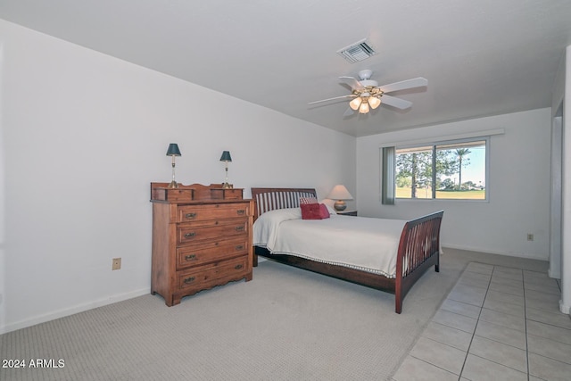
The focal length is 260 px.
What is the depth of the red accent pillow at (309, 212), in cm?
403.9
